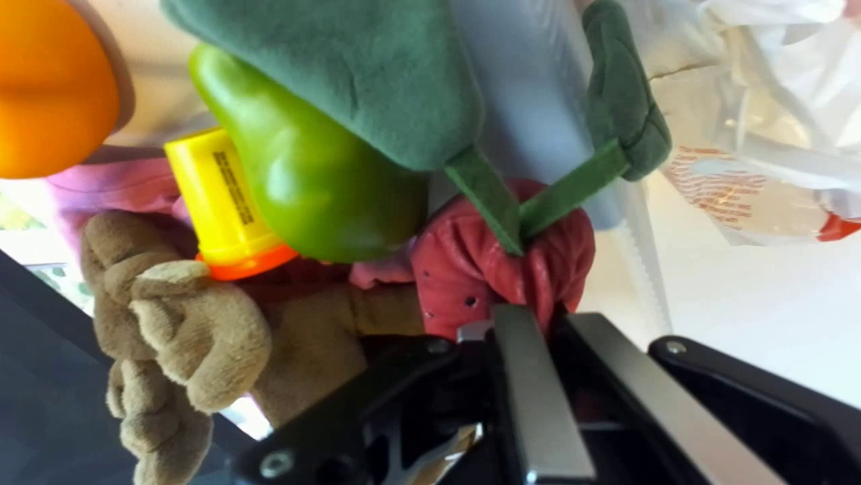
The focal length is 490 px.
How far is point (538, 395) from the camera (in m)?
0.093
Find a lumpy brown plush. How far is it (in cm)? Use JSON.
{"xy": [209, 329], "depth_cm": 18.5}
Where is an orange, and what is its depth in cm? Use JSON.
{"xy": [53, 87], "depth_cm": 17.3}
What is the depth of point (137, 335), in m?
0.196
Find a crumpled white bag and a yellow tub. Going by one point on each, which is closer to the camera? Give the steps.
Crumpled white bag: pixel (780, 128), depth ≈ 21.7 cm
Yellow tub: pixel (216, 195), depth ≈ 18.6 cm
Compare the depths: 18.6 < 21.7
Closer to the camera: yellow tub
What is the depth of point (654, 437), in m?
0.088
